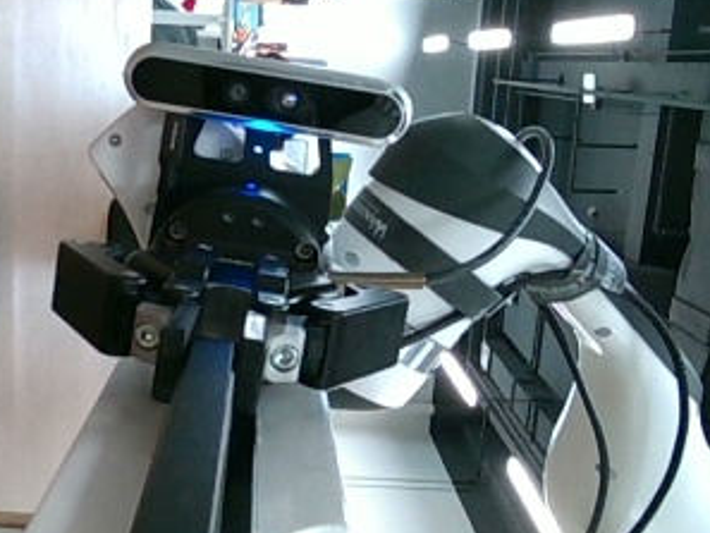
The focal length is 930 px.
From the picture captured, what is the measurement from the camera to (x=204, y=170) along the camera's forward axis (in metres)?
0.349

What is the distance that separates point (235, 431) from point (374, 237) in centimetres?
28.7

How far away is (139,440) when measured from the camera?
248 mm

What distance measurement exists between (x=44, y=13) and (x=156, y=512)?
2.044 feet

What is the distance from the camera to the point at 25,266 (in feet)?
2.194

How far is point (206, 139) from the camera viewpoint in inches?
13.80

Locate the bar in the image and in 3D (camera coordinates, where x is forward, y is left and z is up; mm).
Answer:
(192, 469), at (171, 31, -38)

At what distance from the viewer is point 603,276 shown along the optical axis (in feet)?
1.980

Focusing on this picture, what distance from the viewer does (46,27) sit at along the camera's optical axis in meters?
0.702

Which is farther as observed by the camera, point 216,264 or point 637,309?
point 637,309

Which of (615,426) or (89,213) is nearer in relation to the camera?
(615,426)

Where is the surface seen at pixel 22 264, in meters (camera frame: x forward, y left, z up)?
(0.660, 0.246, 0.002)

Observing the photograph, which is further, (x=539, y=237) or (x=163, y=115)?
(x=539, y=237)

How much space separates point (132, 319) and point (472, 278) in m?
0.284

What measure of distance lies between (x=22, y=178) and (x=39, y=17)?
4.99 inches

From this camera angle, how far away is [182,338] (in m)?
0.248

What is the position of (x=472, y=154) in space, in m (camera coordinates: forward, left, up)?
(0.530, -0.063, 0.063)

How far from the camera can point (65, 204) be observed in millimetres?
812
